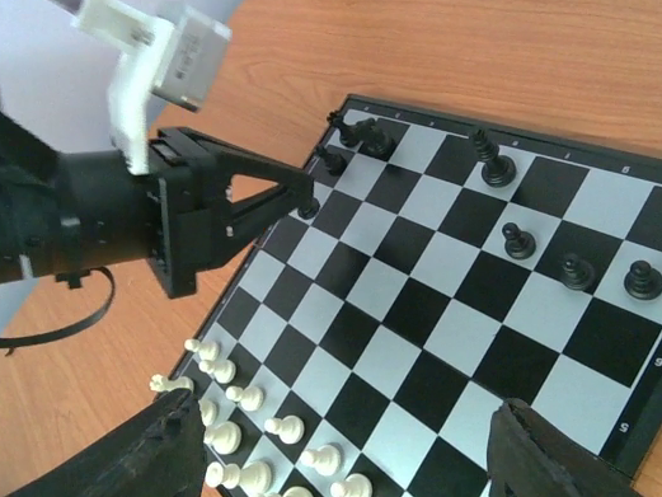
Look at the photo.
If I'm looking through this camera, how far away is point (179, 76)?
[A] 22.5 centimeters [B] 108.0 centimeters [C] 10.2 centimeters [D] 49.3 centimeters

A

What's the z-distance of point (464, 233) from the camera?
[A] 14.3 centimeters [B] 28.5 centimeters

B

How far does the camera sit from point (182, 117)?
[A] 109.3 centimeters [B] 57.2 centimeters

B

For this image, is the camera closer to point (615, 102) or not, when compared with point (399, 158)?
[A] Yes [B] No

A

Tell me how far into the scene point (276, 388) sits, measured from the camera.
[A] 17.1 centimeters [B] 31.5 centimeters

B

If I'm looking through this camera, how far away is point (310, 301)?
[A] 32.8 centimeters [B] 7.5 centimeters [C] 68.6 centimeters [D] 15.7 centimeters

A

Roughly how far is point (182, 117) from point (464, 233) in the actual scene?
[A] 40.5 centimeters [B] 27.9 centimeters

A

